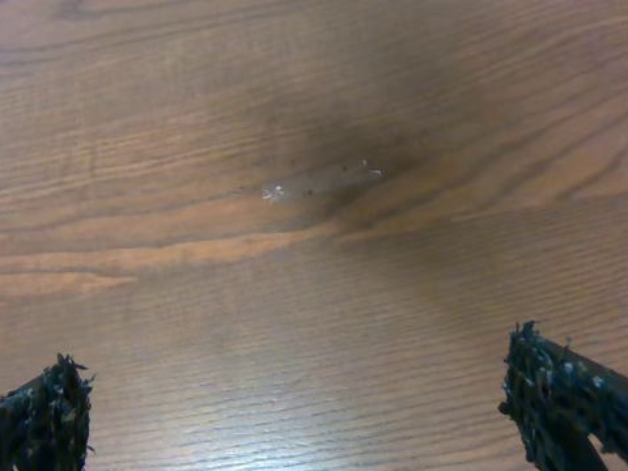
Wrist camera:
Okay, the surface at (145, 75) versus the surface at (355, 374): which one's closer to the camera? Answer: The surface at (355, 374)
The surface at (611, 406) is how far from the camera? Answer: About 6.7 centimeters
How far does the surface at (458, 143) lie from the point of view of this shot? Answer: About 29.9 centimeters
